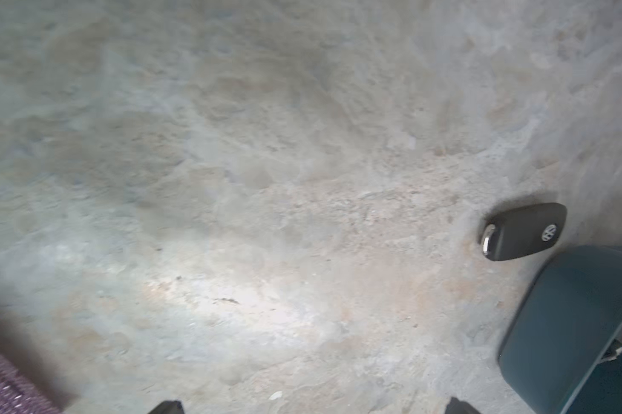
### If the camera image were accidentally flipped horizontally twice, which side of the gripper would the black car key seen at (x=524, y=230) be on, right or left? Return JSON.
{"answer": "right"}

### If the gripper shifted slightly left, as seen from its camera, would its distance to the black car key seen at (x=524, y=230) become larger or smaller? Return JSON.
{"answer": "larger"}

